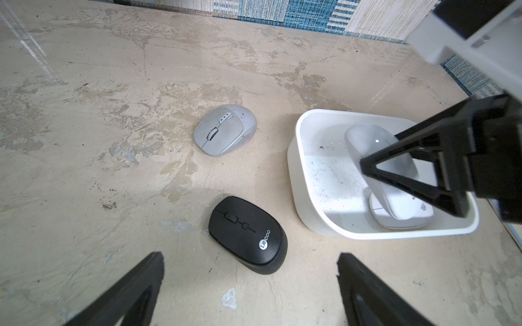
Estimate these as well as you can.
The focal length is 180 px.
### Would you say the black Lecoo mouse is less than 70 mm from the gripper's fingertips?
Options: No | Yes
No

